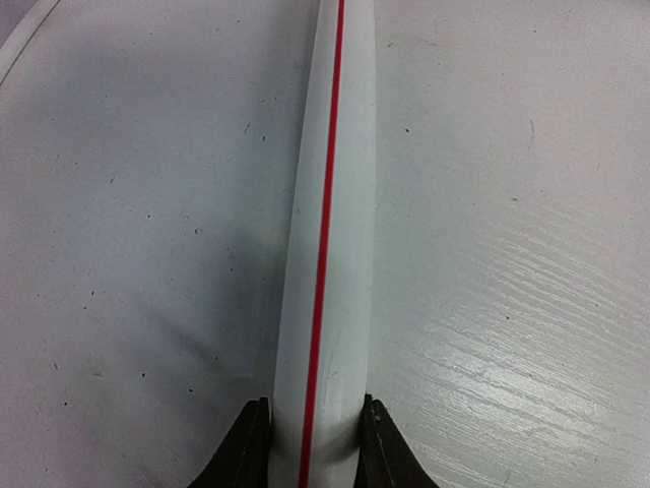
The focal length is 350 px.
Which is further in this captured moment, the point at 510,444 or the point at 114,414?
the point at 114,414

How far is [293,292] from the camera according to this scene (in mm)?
103

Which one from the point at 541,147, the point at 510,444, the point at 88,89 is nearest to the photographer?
the point at 510,444

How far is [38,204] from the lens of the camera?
0.498 feet

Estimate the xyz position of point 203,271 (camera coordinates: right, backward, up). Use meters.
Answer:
(-0.040, -0.118, -0.012)

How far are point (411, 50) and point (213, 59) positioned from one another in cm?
9.6

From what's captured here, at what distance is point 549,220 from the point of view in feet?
0.328

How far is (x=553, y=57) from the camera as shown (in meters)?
0.118

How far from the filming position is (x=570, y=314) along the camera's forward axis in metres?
0.089

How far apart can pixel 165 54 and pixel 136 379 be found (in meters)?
0.167

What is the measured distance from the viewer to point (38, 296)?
0.132 metres

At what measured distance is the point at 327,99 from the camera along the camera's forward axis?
0.120 m

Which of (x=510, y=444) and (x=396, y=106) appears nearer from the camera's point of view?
(x=510, y=444)

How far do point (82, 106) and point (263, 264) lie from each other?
16.4 cm

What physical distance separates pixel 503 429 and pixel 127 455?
0.438 feet

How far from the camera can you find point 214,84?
0.147m

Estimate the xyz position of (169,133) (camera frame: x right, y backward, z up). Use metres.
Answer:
(-0.067, -0.143, 0.047)

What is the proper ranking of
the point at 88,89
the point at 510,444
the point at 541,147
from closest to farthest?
1. the point at 510,444
2. the point at 541,147
3. the point at 88,89

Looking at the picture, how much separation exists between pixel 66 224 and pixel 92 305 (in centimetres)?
5.0

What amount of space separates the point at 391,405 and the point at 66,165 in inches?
7.65

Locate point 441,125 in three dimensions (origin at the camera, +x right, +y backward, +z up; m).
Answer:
(0.046, -0.117, 0.041)

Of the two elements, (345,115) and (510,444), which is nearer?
(510,444)

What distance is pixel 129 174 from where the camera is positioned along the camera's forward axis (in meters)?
0.140
